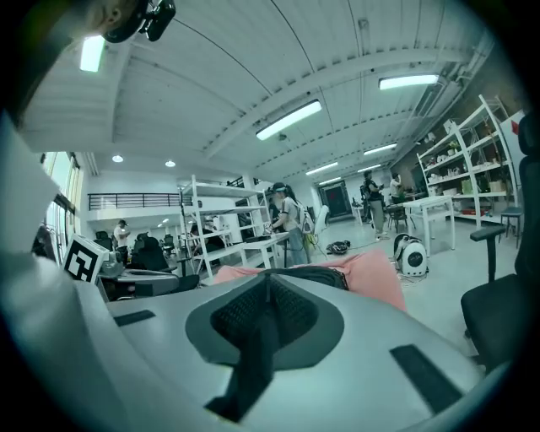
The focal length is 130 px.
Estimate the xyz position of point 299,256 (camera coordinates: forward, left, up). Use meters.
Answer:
(1.777, -0.435, -0.608)

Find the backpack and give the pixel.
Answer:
[325, 274]

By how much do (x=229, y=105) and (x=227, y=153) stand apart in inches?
57.45

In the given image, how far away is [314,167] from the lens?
503.5 centimetres

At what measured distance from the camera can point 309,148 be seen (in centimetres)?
349.5

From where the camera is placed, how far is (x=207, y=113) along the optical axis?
5.407 ft

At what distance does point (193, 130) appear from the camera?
6.255 feet

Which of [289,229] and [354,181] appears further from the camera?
[354,181]

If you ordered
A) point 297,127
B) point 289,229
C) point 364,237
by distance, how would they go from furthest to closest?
point 364,237 → point 297,127 → point 289,229

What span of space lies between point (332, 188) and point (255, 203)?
11.666ft

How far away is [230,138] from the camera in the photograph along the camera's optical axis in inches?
86.40

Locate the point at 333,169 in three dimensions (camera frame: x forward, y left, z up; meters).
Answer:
(4.959, -2.724, 1.935)

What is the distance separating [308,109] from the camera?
1578 millimetres

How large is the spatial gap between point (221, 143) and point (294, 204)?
194.2 cm

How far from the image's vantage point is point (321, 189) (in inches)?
213.04

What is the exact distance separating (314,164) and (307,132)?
86.88 inches

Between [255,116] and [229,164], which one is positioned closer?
[255,116]

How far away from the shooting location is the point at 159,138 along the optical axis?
174.8 cm
